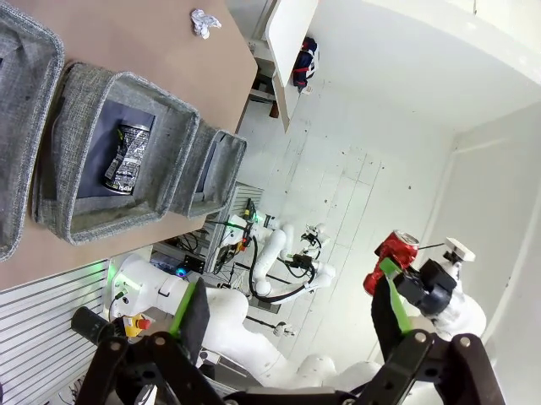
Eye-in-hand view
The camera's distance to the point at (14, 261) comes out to 30.2 centimeters.
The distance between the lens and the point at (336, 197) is 365.1 centimeters.
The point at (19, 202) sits 22.7 centimeters from the camera.
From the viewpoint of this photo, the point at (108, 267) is 78.2 centimeters away.
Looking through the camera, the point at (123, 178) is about 44.2 centimeters away.
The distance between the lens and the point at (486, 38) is 140.1 centimeters.
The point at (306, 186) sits 369.6 centimeters from the camera.
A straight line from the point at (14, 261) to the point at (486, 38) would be 233.5 centimeters long.
